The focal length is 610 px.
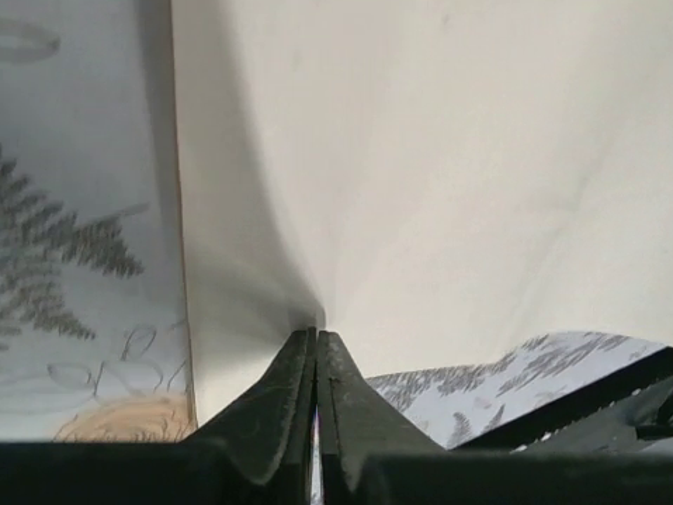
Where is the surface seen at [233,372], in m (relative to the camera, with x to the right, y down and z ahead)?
(-0.026, 0.030, 0.151)

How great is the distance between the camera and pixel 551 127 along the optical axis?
13.6 cm

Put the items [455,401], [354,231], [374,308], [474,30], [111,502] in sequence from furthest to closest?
[455,401] → [374,308] → [354,231] → [474,30] → [111,502]

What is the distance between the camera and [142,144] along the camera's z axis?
0.318 ft

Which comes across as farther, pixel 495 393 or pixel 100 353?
pixel 495 393

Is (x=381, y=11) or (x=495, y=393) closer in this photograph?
(x=381, y=11)

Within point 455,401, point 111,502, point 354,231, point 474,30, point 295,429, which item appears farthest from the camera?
point 455,401

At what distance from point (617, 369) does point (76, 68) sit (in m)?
0.273

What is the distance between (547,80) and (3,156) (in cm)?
10.2

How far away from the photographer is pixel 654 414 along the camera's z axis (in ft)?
1.184

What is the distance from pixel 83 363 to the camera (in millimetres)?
126

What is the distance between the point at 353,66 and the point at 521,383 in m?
0.180

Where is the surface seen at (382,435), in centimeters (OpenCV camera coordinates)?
(0.6, 2.5, 8.2)

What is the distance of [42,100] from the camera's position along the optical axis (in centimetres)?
8.5

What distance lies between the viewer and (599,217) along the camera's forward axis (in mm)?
171

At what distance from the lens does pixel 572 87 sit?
0.130 meters

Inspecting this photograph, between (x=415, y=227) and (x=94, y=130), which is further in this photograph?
(x=415, y=227)

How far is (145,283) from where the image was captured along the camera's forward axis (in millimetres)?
118

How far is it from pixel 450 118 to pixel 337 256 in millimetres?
38

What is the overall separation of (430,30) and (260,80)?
0.102 ft

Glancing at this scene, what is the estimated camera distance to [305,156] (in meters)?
0.112

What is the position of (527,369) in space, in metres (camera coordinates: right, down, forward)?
(0.074, 0.045, 0.235)

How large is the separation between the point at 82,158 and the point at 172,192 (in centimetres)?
1.7
